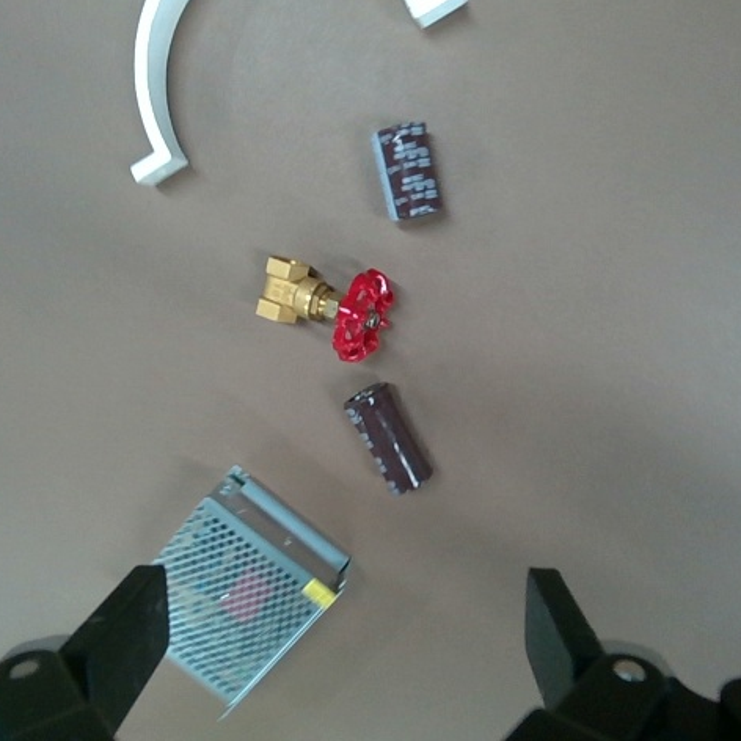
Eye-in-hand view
Please check if the fingers are aligned to the red valve within 3 cm. Answer: No
sideways offset the dark brown cylindrical electrolytic capacitor vs gripper
(Unit: centimetres) Digits only. Count left as positive. Answer: -0.4
How far do you have to raise or lower the gripper, in its own frame, to point straight at the dark brown cylindrical electrolytic capacitor? (Unit: centimetres) Digits only. Use signs: + is down. Answer: -2.3
how far do the fingers have to go forward to get to the dark brown cylindrical electrolytic capacitor
(Unit: centimetres) Digits only. Answer: 18.4
how far ahead along the gripper direction is the red valve
(Unit: centimetres) Digits only. Answer: 16.1
